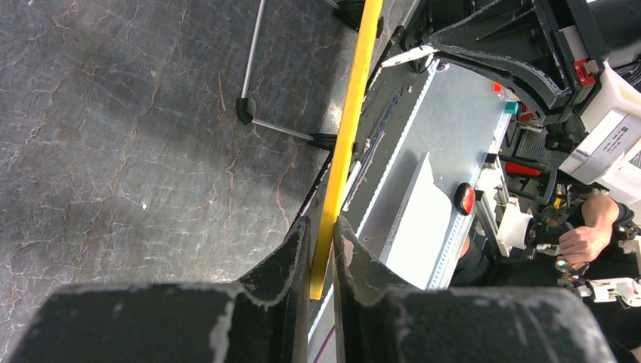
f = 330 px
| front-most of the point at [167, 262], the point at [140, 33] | point at [140, 33] |
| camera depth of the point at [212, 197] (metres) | 0.31 |
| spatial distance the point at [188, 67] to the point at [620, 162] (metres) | 0.32 |
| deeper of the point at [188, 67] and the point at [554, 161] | point at [554, 161] |
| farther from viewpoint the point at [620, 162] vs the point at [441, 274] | point at [441, 274] |
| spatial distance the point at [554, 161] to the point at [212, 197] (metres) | 4.22 |
